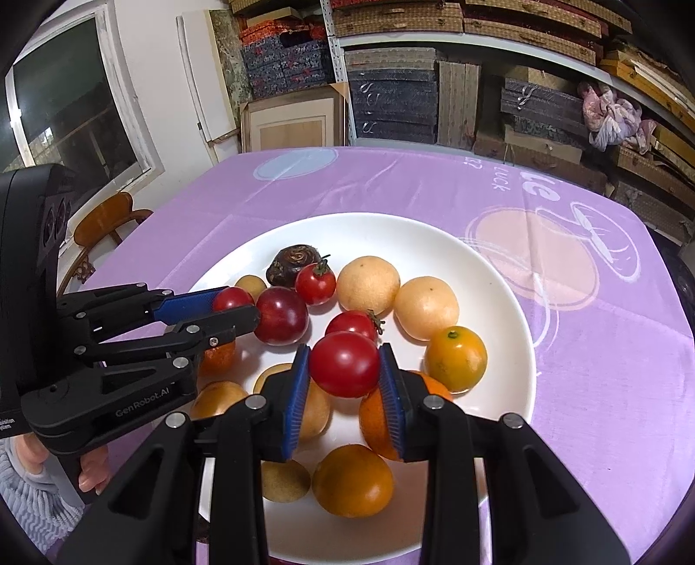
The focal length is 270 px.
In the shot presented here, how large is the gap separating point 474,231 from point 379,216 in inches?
4.41

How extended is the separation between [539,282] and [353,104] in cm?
117.7

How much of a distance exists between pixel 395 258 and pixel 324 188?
0.646 ft

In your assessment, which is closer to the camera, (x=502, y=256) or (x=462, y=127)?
(x=502, y=256)

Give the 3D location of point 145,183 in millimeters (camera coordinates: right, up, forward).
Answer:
(-965, 501, 966)

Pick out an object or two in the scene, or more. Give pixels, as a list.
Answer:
- plate (499, 270)
- wooden chair (104, 217)

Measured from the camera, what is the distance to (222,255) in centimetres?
29.0

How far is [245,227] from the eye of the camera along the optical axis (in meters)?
0.323

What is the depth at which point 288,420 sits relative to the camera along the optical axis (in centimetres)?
7.1

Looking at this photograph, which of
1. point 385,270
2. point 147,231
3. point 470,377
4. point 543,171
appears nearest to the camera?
point 470,377

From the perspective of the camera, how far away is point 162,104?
0.840 metres

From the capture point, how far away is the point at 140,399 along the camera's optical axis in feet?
0.227

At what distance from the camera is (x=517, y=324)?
138 millimetres

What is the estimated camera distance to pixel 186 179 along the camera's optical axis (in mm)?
1147

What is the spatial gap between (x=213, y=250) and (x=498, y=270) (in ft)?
1.047

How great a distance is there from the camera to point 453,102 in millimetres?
832

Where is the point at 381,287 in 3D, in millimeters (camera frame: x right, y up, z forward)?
(25, -1, 176)

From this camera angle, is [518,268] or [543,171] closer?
[518,268]
